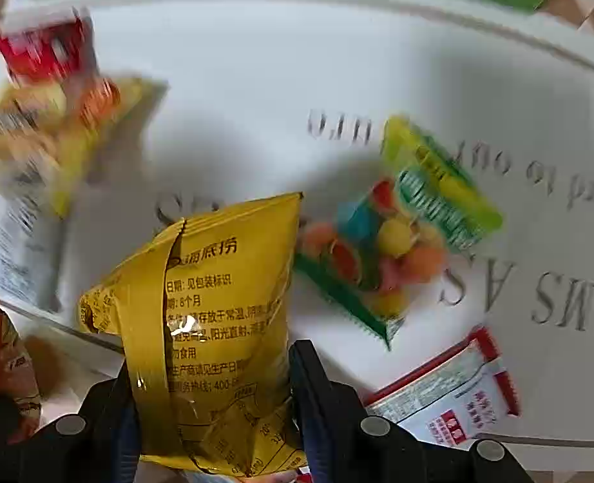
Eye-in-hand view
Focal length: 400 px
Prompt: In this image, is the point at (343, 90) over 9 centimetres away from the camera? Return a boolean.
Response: true

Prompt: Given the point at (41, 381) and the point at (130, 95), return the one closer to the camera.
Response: That would be the point at (130, 95).

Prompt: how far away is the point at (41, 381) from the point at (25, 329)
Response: I'd say 4.4 centimetres.

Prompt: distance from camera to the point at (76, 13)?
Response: Around 21.8 centimetres.

